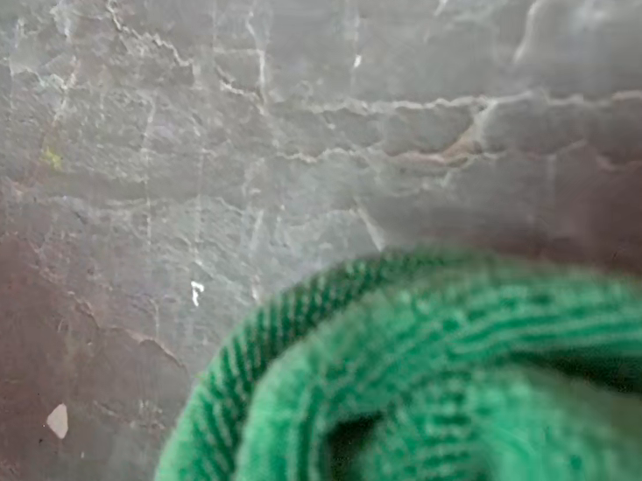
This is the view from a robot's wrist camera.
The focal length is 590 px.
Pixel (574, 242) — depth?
~4.2 inches

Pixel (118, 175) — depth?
~6.4 inches

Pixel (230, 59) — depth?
~5.8 inches

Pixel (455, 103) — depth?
~4.7 inches

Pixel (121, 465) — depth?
~6.1 inches

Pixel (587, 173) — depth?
~4.2 inches

